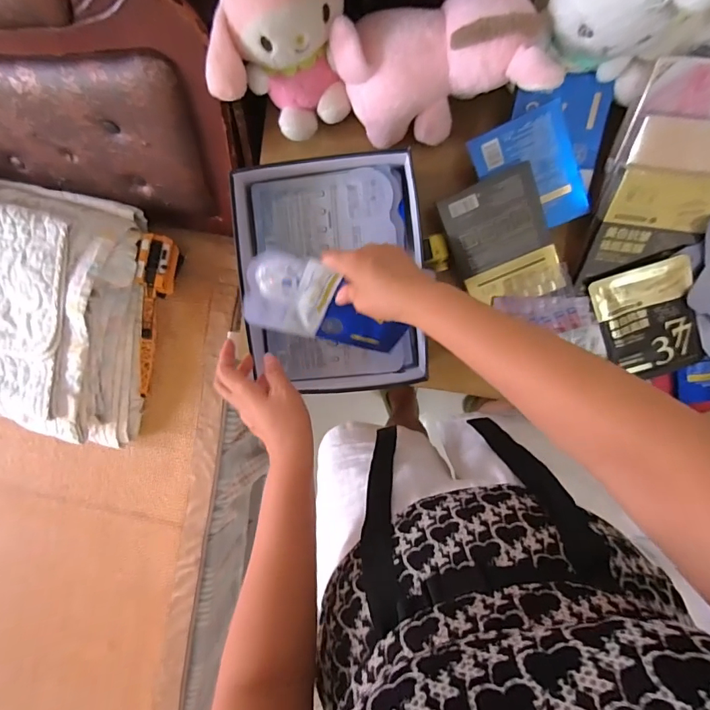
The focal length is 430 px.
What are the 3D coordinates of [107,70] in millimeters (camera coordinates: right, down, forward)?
(-302, -347, 485)

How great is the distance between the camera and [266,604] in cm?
37.7

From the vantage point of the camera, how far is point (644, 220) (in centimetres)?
55.1

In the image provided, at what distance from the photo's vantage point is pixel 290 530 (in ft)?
1.33

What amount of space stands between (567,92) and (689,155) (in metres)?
0.17

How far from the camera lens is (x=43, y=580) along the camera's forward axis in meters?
0.89

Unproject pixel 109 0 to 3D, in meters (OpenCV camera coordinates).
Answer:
(-0.264, -0.382, 0.426)

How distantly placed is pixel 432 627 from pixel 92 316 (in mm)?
679

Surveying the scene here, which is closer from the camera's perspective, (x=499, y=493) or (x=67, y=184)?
(x=499, y=493)

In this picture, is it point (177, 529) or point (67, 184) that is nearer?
point (67, 184)

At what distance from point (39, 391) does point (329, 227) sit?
547 millimetres

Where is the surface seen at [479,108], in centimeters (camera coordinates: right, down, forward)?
(17.0, -33.8, 57.7)

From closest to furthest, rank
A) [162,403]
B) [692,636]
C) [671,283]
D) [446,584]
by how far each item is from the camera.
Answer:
[692,636] → [446,584] → [671,283] → [162,403]

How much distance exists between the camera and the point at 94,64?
1.587 ft

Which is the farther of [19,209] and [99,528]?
[99,528]

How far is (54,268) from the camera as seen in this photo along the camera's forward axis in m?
0.63

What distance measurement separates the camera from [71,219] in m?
0.64

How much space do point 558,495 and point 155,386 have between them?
68.8cm

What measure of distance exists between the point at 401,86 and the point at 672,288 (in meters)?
0.44

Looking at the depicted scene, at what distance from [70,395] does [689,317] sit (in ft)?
3.08

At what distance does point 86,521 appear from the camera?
86.0 cm

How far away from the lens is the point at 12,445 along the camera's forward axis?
32.41 inches

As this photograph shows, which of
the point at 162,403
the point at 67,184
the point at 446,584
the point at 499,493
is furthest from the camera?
the point at 162,403
